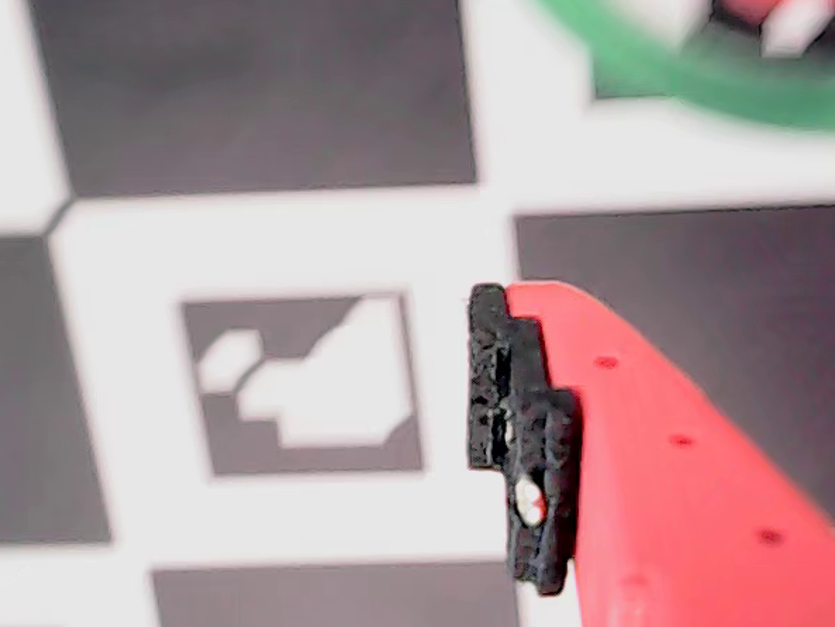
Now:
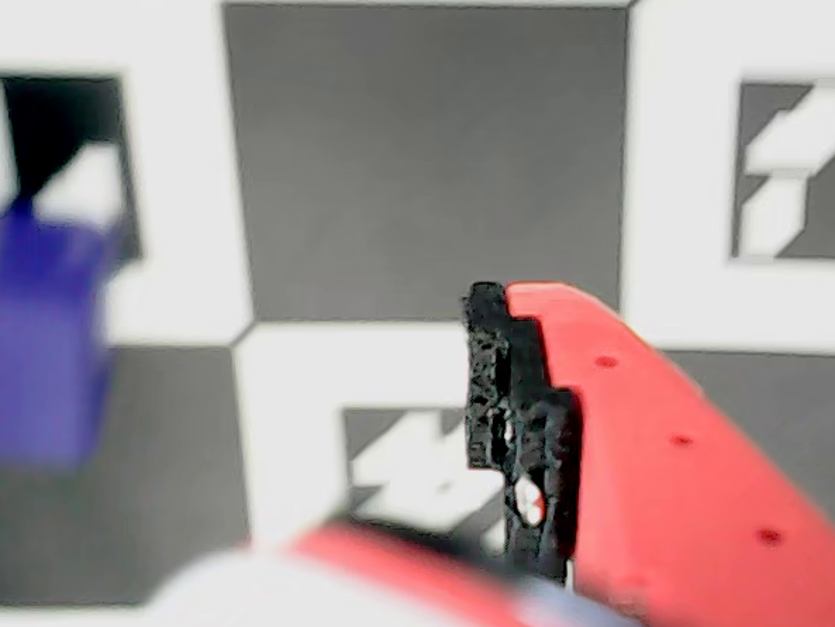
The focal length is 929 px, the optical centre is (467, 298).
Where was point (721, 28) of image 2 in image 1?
out of view
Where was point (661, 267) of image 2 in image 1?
out of view
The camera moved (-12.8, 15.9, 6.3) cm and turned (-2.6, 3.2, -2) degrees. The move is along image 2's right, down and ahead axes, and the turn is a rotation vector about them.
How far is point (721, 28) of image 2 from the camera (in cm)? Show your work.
Match in image 1: out of view, so can't triangulate
Estimated depth ≈ 13.2 cm
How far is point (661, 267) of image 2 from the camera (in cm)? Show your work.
Match in image 1: out of view, so can't triangulate
Estimated depth ≈ 15.0 cm
